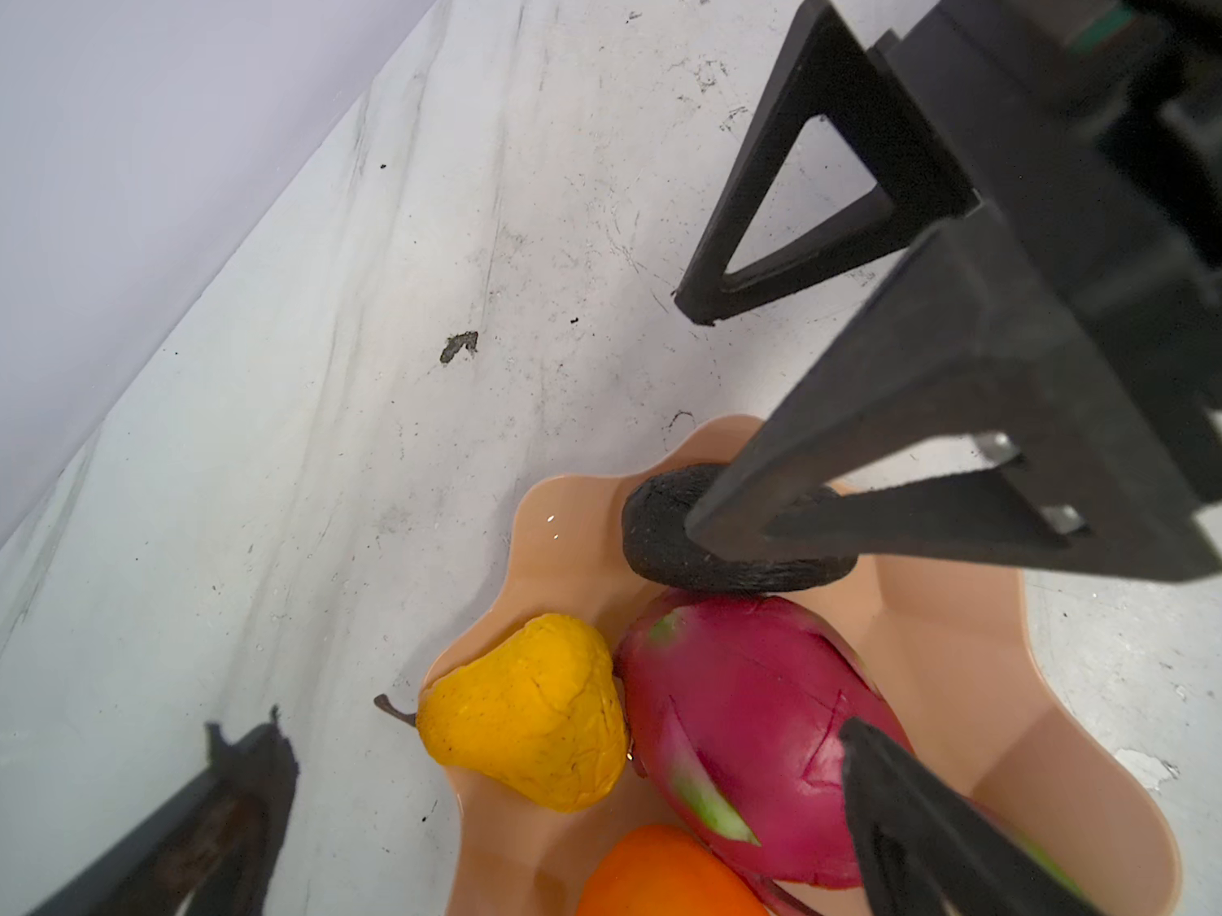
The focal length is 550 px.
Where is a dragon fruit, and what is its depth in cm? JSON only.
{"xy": [744, 686], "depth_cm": 18.8}
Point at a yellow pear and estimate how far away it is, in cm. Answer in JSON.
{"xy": [521, 716], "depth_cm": 20.8}
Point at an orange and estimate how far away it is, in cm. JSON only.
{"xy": [662, 892], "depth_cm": 18.1}
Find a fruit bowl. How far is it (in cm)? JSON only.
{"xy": [934, 625], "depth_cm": 21.9}
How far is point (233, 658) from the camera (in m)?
0.358
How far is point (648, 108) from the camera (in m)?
0.410
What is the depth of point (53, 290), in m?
0.434
